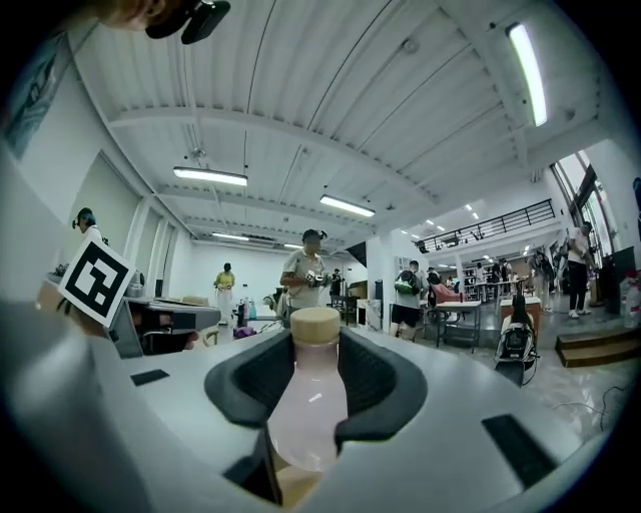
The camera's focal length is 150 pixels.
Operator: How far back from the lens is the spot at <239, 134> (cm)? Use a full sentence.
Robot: The depth of the spot at <239, 134> is 147.2 cm.
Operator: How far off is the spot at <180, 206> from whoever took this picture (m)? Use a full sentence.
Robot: From the lens, the spot at <180, 206> is about 3.004 m away.
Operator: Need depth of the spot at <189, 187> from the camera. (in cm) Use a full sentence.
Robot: The camera is separated from the spot at <189, 187> by 236.7 cm.
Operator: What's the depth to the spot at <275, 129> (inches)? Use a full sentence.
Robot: The spot at <275, 129> is at a depth of 52.1 in.
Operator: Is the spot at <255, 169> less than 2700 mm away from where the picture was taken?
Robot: yes
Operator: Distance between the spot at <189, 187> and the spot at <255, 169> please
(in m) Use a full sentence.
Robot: The spot at <255, 169> lies at a distance from the spot at <189, 187> of about 1.622 m.
